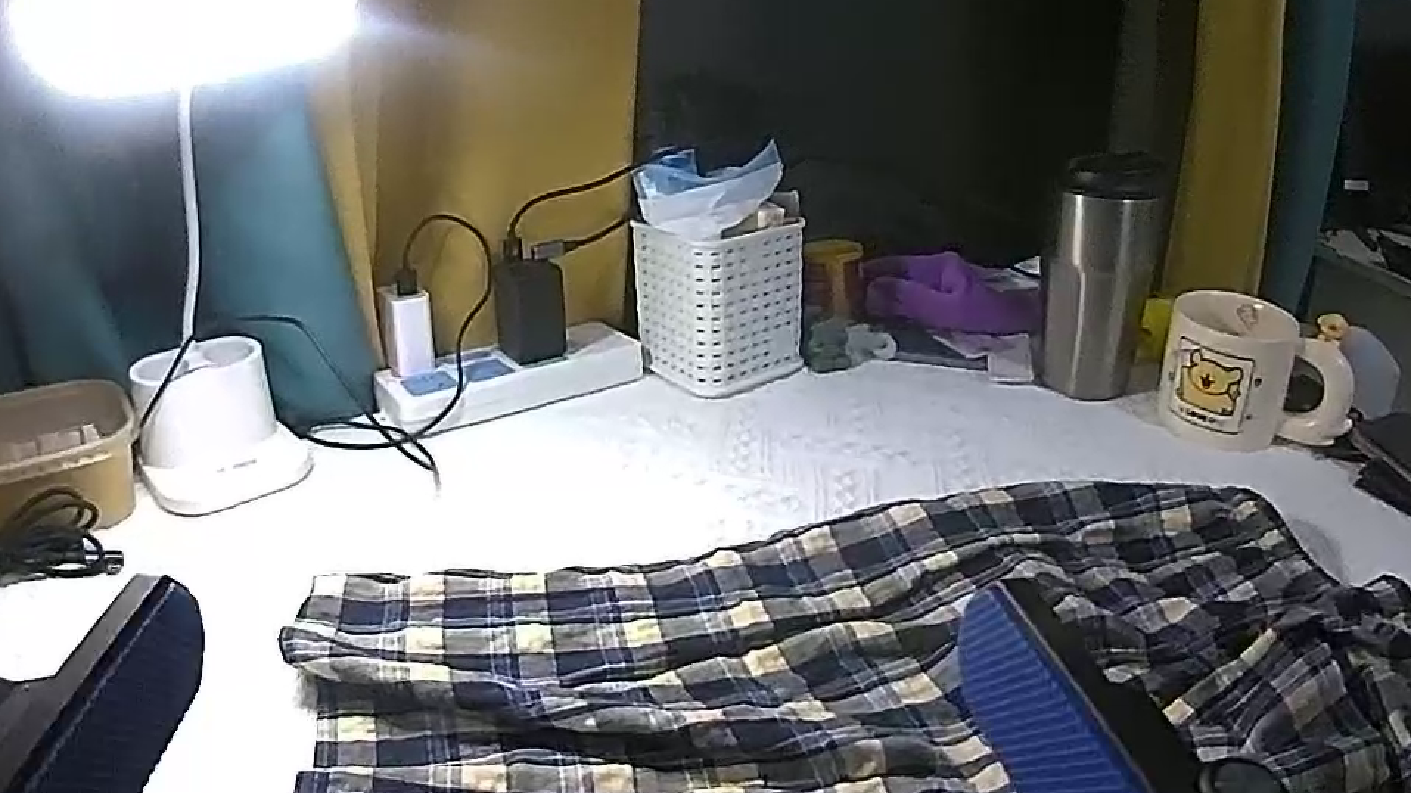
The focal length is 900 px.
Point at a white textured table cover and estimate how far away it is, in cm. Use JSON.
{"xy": [634, 473], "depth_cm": 54.0}
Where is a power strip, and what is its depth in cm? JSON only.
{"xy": [602, 360], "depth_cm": 65.6}
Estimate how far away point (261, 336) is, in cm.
56.8
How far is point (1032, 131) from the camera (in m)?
0.856
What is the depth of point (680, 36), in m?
0.715
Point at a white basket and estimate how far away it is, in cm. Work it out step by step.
Pixel: (717, 301)
Opposite edges: (638, 309), (802, 308)
Apparent size = √((802 − 638)² + (309 − 308)²) = 164 px
Real size ≈ 12.1 cm
Depth = focal length × real size / apparent size = 900 × 12.1 / 164 = 66.4 cm
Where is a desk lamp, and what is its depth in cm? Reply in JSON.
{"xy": [127, 15], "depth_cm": 35.7}
